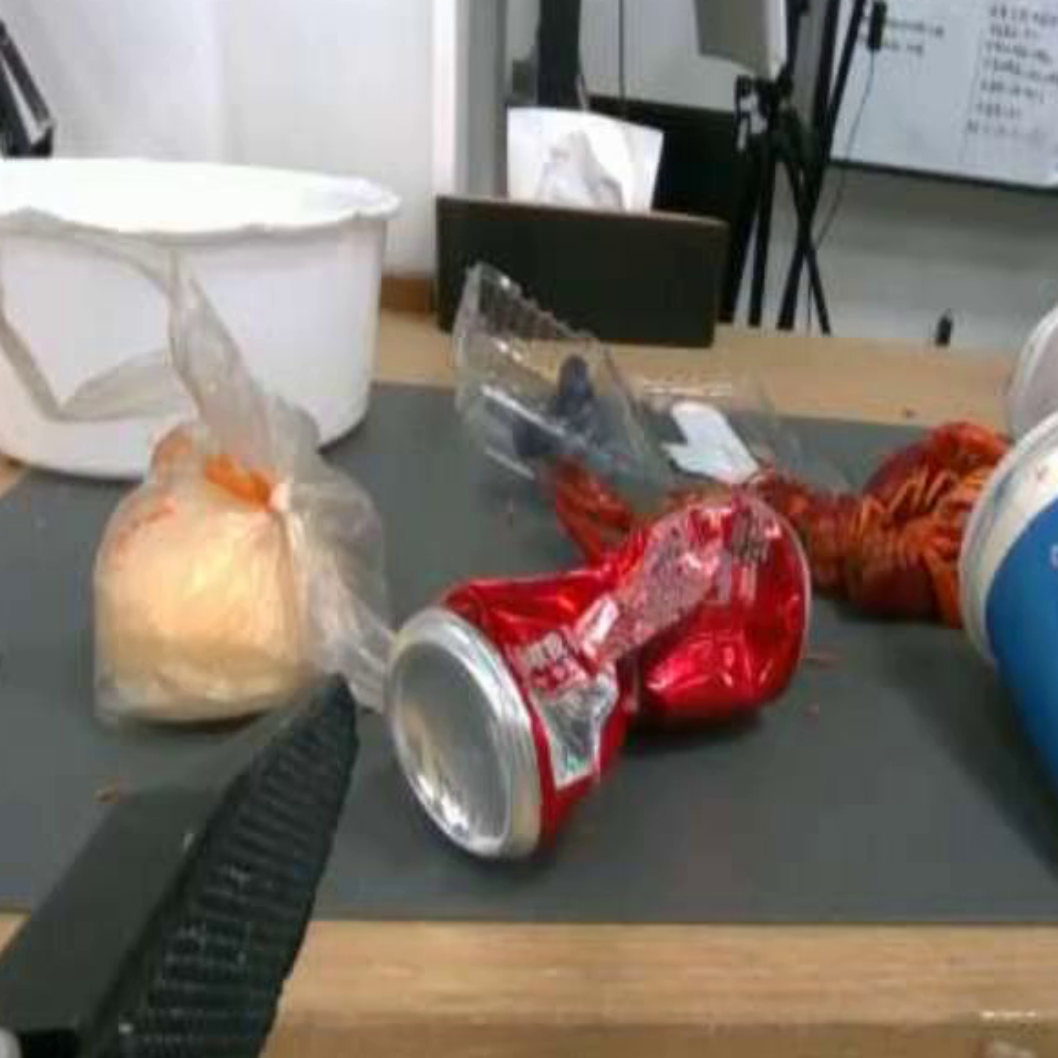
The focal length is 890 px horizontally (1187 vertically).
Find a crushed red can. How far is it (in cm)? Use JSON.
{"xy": [526, 679], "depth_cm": 22.4}
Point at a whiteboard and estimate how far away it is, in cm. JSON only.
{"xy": [1055, 59], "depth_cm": 242.6}
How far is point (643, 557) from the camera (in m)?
0.263
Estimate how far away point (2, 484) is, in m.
0.393
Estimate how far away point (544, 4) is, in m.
0.855
